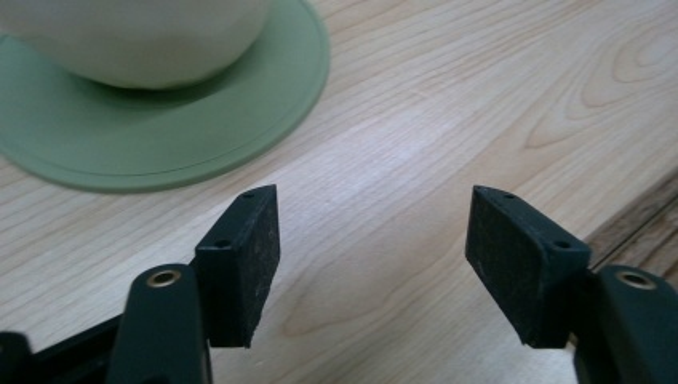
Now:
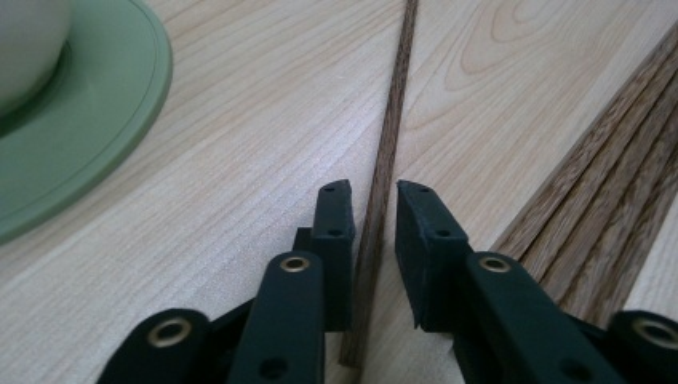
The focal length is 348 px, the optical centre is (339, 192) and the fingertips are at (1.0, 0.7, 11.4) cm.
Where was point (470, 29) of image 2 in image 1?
[593, 66]
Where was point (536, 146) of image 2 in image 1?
[647, 181]
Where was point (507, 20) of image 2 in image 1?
[629, 62]
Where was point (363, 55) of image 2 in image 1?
[493, 75]
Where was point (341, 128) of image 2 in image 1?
[472, 136]
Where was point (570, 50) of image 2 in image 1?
out of view
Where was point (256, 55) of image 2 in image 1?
[400, 60]
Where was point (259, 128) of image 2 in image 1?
[403, 124]
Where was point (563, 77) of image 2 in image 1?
out of view
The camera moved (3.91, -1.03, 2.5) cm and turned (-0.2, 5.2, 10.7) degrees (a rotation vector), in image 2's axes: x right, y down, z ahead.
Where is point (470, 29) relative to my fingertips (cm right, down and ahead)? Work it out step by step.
Match in image 1: (593, 66)
Lens distortion: small
Corrected for the turn = (593, 66) rotated by (0.2, -5.2, -10.7) degrees = (522, 32)
Parallax in x = 522 − 470 = 52 px
Pixels from centre = 522 − 339 = 183 px
Depth = (focal length × move right − pixels from centre × move ahead) / parallax = (348 × 3.91 − 183 × 2.5) / 52 = (1360.68 − 457.5) / 52 = 903.18 / 52 = 17.4 cm
Right of the camera = (x − centre x) × depth / focal length = (470 − 339) × 17.4 / 348 = 6.5 cm
Down from the camera = (y − centre y) × depth / focal length = (29 − 192) × 17.4 / 348 = -8.2 cm
From the fingertips = (right, down, depth) − fingertips = (6.5, -8.2, 17.4) − (1.0, 0.7, 11.4) = (5.5, -8.9, 6.0) cm
Is that point where the fingertips would close? no
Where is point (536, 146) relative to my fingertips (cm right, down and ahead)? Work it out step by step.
Match in image 1: (647, 181)
Lens distortion: small
Corrected for the turn = (647, 181) rotated by (0.2, -5.2, -10.7) degrees = (588, 130)
Parallax in x = 588 − 536 = 52 px
Pixels from centre = 588 − 339 = 249 px
Depth = (focal length × move right − pixels from centre × move ahead) / parallax = (348 × 3.91 − 249 × 2.5) / 52 = (1360.68 − 622.5) / 52 = 738.18 / 52 = 14.2 cm
Right of the camera = (x − centre x) × depth / focal length = (536 − 339) × 14.2 / 348 = 8.0 cm
Down from the camera = (y − centre y) × depth / focal length = (146 − 192) × 14.2 / 348 = -1.9 cm
From the fingertips = (right, down, depth) − fingertips = (8.0, -1.9, 14.2) − (1.0, 0.7, 11.4) = (7.0, -2.6, 2.8) cm
Is that point where the fingertips would close? no
